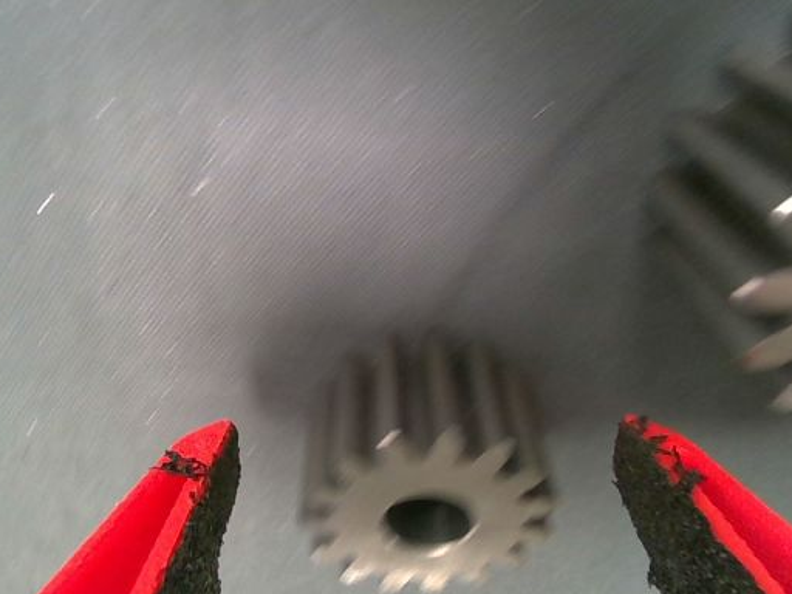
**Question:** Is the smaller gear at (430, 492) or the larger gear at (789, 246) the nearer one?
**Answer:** the larger gear

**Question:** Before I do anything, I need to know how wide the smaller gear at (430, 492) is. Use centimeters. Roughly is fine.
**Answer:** roughly 4 cm

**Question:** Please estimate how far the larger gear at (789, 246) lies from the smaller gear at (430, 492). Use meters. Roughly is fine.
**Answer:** roughly 0.06 m

